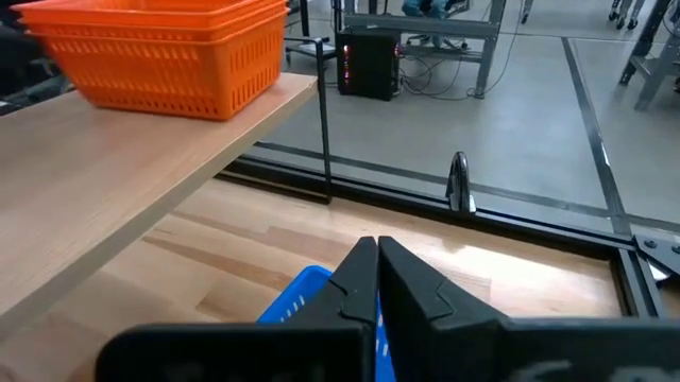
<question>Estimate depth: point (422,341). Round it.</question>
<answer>0.06 meters</answer>
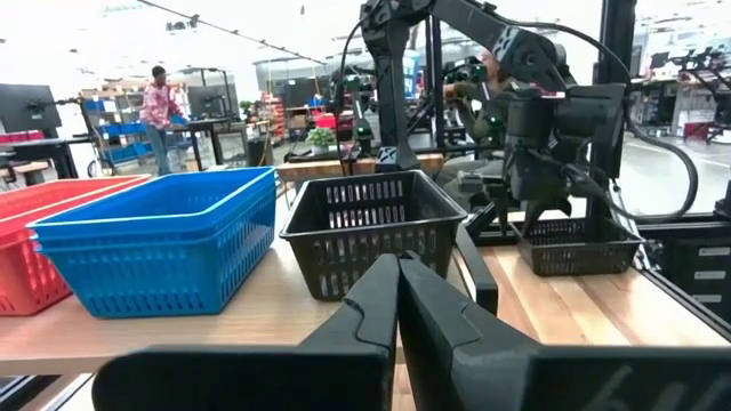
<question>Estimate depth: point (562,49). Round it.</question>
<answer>0.46 meters</answer>
